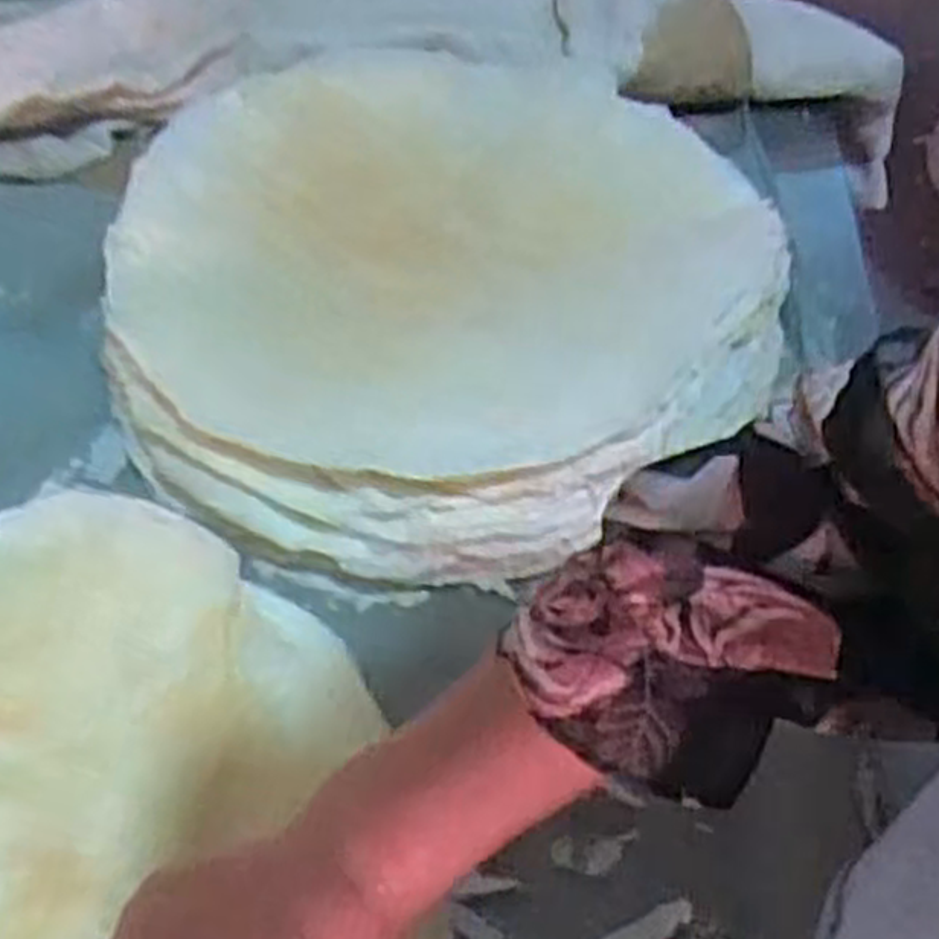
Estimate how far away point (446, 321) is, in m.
0.63
